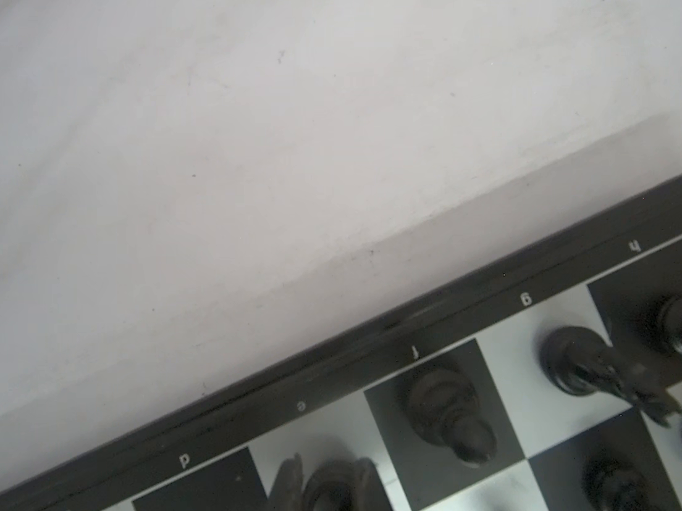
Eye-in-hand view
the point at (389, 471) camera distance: 0.119 meters
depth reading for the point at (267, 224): 0.141 meters
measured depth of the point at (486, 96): 0.146 meters
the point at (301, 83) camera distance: 0.144 meters
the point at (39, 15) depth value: 0.141 meters
